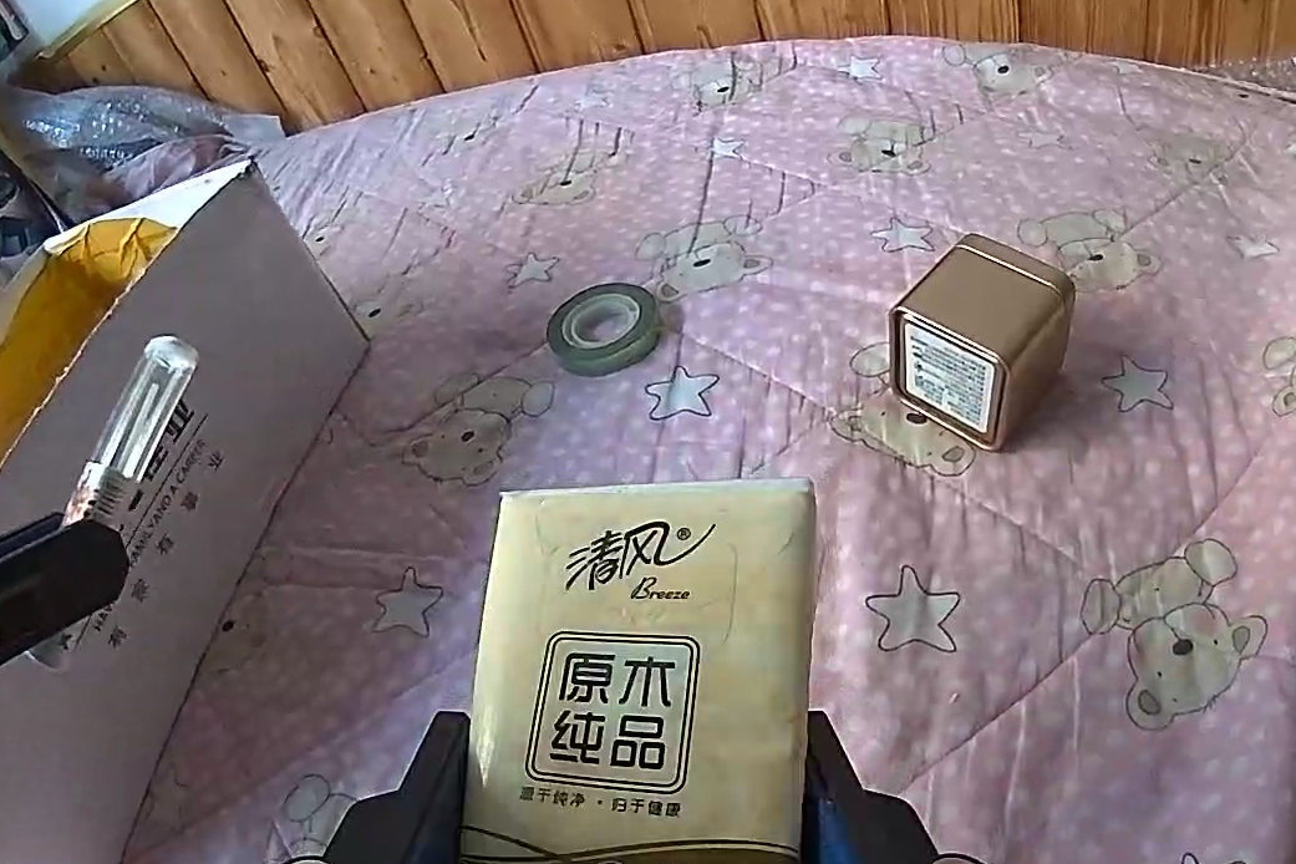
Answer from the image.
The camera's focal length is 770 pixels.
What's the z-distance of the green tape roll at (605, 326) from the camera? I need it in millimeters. 323 millimeters
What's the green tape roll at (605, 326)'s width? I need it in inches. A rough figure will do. 2 inches
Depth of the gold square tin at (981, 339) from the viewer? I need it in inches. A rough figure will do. 8 inches
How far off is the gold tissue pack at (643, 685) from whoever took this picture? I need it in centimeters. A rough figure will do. 11 centimeters
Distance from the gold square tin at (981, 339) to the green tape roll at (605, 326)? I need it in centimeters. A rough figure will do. 16 centimeters
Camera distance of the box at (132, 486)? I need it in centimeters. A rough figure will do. 14 centimeters
